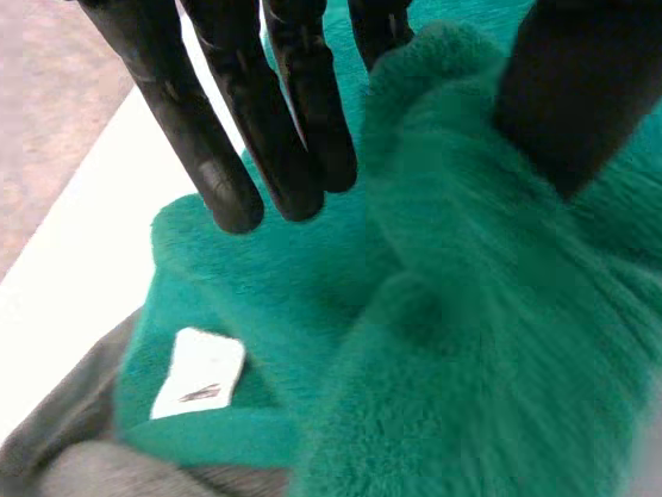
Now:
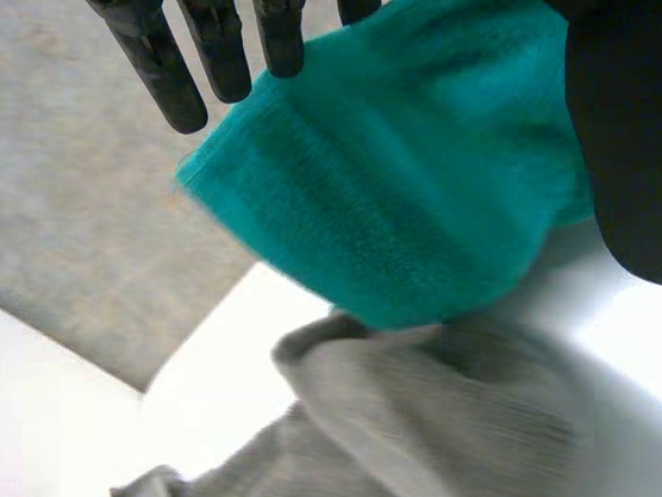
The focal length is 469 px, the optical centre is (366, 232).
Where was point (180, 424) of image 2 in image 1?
out of view
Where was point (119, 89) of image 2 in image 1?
out of view
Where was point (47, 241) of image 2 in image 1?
out of view
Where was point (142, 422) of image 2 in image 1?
out of view
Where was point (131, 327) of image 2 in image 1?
out of view
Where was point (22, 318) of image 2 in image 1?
out of view
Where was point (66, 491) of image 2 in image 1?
out of view
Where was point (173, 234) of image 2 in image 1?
out of view
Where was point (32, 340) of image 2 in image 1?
out of view
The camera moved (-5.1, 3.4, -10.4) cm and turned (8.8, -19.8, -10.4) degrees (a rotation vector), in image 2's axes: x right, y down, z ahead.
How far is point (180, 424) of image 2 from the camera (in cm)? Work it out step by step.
Match in image 1: out of view, so can't triangulate
Depth ≈ 53.1 cm
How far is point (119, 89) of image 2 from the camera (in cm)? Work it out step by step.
Match in image 1: out of view, so can't triangulate
Depth ≈ 63.8 cm
